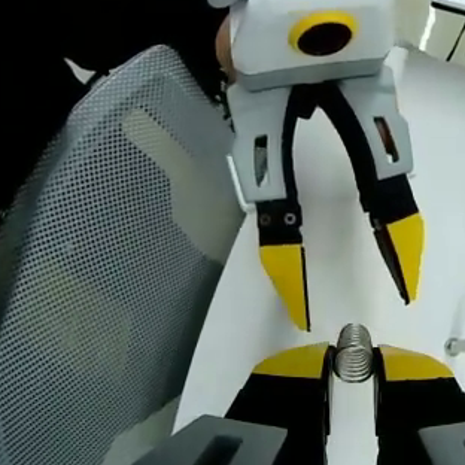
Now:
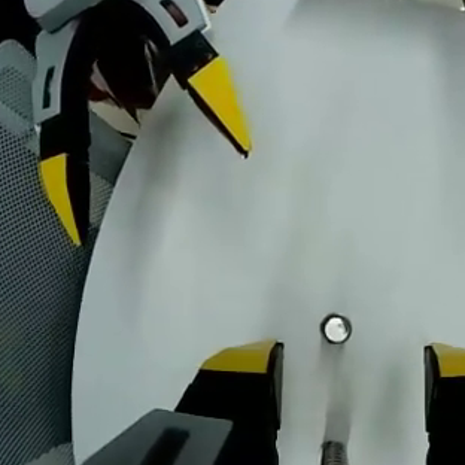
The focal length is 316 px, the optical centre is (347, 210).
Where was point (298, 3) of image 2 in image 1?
[405, 66]
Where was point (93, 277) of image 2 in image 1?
[226, 296]
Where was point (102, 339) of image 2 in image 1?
[234, 351]
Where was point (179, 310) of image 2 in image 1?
[322, 331]
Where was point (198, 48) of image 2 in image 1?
moved
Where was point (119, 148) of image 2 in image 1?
hidden
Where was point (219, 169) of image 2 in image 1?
[356, 218]
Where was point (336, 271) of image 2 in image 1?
[446, 308]
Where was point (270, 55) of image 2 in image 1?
hidden
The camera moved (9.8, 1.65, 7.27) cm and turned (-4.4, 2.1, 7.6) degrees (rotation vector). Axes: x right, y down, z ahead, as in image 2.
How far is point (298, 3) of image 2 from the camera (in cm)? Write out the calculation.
Same point in image 1: (405, 66)
Lens distortion: too large to triangulate
Estimated depth: about 33.2 cm
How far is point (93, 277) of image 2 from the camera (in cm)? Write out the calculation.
Same point in image 1: (226, 296)
Lens distortion: too large to triangulate
Estimated depth: about 19.1 cm
